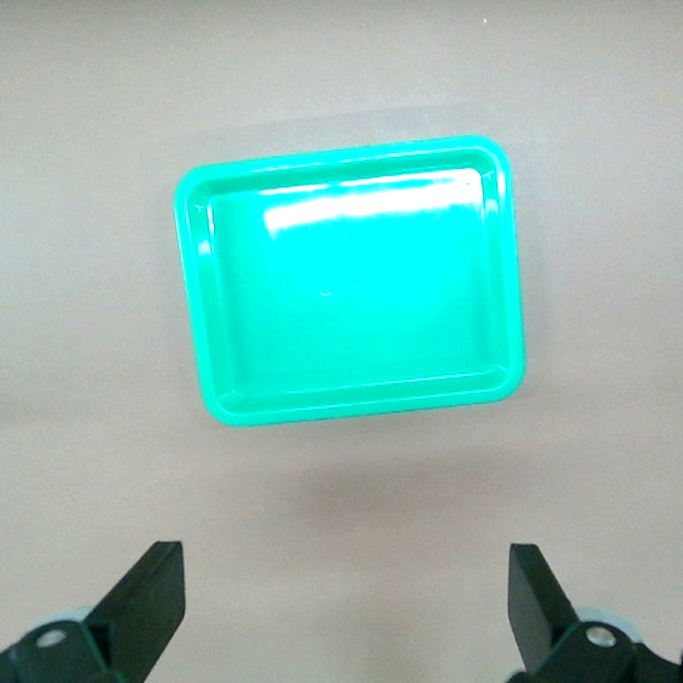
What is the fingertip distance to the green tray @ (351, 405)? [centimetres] 39.7 cm
